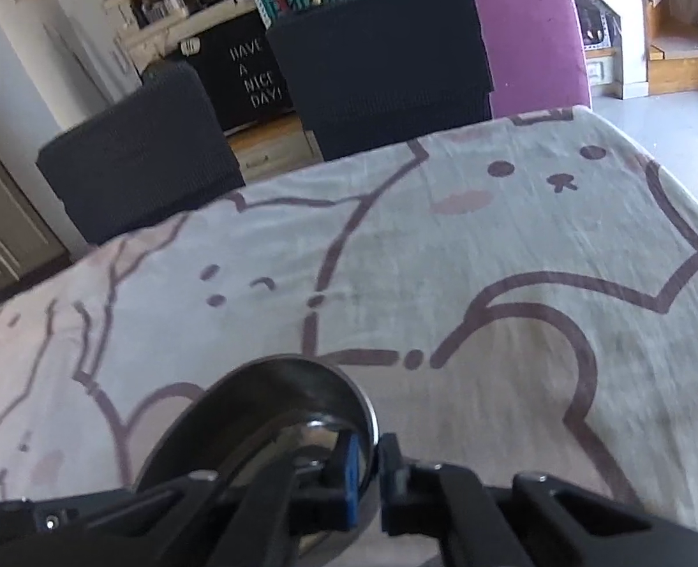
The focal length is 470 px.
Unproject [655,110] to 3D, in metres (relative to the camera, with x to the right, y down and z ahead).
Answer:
(1.388, -0.848, 1.776)

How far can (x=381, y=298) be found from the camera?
1.163 feet

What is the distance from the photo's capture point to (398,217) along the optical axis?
0.418m

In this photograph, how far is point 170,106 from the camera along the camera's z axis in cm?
83.7

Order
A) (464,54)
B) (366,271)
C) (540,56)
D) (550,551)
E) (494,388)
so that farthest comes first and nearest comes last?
(540,56)
(464,54)
(366,271)
(494,388)
(550,551)

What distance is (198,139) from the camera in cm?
89.2

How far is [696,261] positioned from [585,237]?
0.296 feet

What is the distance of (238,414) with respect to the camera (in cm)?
20.8

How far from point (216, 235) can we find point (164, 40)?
179.3 cm

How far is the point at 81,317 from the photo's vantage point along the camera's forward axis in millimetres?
485

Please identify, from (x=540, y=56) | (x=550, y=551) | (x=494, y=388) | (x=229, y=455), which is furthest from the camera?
(x=540, y=56)

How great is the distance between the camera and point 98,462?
329 millimetres

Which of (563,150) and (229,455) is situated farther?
(563,150)

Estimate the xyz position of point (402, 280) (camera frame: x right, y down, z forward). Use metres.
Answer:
(0.041, -0.002, 0.360)

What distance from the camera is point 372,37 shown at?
822mm

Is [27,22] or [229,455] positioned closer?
[229,455]

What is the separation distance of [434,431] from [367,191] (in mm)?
266

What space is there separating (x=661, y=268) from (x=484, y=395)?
6.55 inches

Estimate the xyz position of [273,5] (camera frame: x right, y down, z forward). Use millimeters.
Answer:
(-308, -1123, 1669)

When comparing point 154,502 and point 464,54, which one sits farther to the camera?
point 464,54

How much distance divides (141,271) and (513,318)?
0.396 m

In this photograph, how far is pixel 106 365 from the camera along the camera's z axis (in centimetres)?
40.9

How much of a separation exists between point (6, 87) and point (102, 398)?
221.6cm
